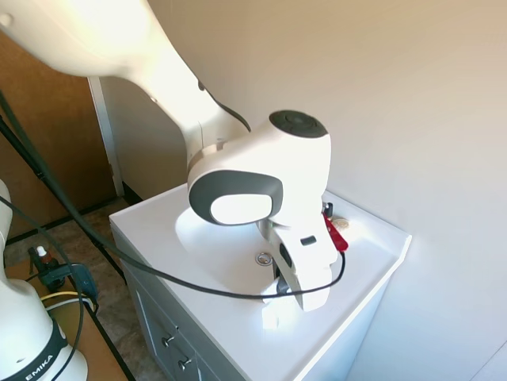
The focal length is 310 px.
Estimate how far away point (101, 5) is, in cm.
21.5
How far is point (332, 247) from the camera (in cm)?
40.3
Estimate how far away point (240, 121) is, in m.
0.437
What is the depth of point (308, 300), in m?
0.413
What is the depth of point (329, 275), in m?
0.407
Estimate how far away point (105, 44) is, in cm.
23.5
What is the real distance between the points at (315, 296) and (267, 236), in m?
0.103
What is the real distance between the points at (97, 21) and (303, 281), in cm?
34.5
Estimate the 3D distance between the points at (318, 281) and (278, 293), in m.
0.169
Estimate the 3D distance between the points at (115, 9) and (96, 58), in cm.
4.1
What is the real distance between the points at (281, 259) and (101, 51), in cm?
35.2
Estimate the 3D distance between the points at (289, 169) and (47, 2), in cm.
24.7
